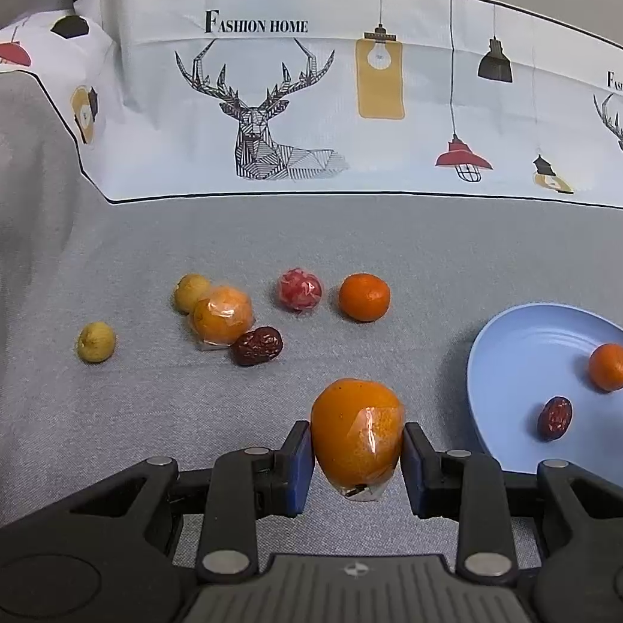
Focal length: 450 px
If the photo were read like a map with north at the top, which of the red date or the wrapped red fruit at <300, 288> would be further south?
the red date

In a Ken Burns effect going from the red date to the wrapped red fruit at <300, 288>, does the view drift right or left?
left

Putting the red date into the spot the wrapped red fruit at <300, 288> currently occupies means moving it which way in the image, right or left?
left

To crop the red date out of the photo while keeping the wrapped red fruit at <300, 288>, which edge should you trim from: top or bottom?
bottom

